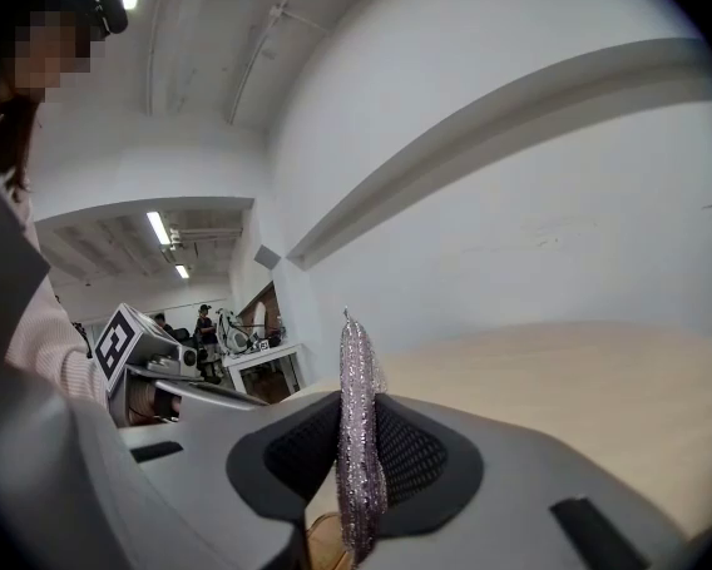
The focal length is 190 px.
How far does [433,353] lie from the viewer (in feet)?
1.837

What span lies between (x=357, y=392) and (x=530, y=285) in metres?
0.721

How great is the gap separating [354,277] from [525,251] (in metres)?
0.875

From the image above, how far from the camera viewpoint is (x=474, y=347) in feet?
1.629

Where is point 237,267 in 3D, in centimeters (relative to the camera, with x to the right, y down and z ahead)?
(-273.0, -42.4, 395.8)

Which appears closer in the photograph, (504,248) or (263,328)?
(504,248)

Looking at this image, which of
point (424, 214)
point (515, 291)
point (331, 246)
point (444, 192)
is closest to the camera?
point (515, 291)

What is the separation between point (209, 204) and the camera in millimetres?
1405

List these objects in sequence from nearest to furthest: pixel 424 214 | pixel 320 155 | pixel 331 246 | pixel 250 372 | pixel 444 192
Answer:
pixel 444 192, pixel 424 214, pixel 320 155, pixel 331 246, pixel 250 372

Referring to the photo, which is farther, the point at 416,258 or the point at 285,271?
the point at 285,271

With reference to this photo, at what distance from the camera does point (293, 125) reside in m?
1.221

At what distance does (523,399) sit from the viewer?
0.701ft

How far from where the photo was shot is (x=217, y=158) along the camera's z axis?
136.5 cm

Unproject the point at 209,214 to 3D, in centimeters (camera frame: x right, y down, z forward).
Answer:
(-269.1, -131.7, 290.2)

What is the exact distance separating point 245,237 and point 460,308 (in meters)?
3.524

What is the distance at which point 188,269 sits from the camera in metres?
4.007

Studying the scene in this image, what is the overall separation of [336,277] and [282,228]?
70.3 cm

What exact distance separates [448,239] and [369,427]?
2.481ft

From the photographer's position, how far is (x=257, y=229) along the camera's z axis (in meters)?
1.553

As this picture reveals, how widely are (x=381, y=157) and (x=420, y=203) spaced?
0.252m

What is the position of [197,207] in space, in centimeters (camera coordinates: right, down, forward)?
(-142.7, -71.3, 135.8)

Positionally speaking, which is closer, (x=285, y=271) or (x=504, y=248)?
(x=504, y=248)

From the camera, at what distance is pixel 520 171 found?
17.75 inches
